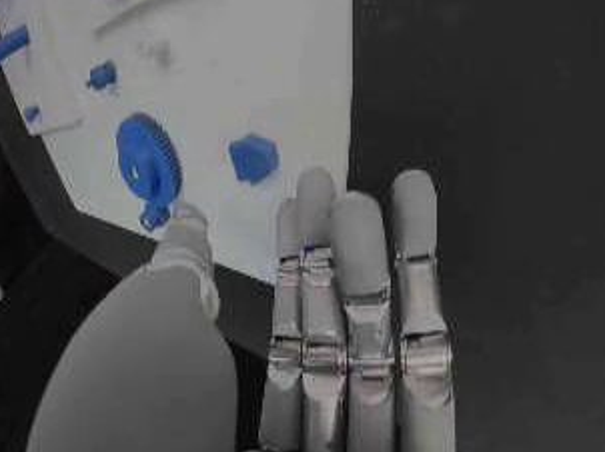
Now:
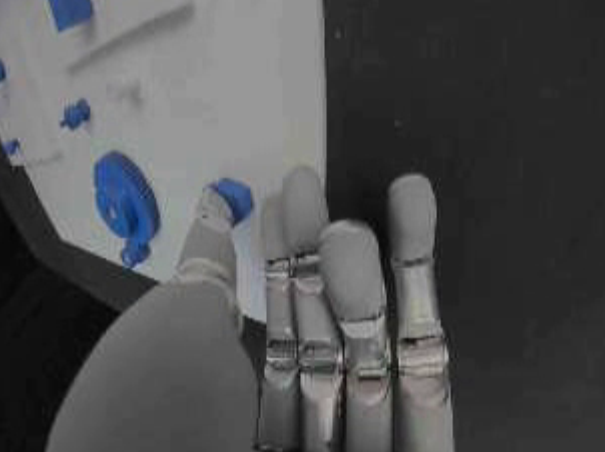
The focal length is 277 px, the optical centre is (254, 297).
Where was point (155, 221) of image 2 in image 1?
[177, 181]
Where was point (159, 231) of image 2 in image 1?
[180, 192]
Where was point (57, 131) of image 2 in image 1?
[80, 94]
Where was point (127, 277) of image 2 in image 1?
[142, 243]
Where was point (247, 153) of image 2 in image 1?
[274, 112]
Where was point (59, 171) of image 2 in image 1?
[79, 135]
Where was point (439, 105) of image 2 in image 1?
[459, 72]
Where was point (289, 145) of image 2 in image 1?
[316, 105]
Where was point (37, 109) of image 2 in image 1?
[59, 72]
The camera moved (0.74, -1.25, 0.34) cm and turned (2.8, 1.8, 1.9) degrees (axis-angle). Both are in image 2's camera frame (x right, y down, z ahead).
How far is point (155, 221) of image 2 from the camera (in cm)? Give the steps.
Match in image 1: (177, 181)
Lens distortion: too large to triangulate
Depth by eye: about 18.7 cm
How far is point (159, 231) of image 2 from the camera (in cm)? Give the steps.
Match in image 1: (180, 192)
Lens distortion: too large to triangulate
Depth by eye: about 20.4 cm
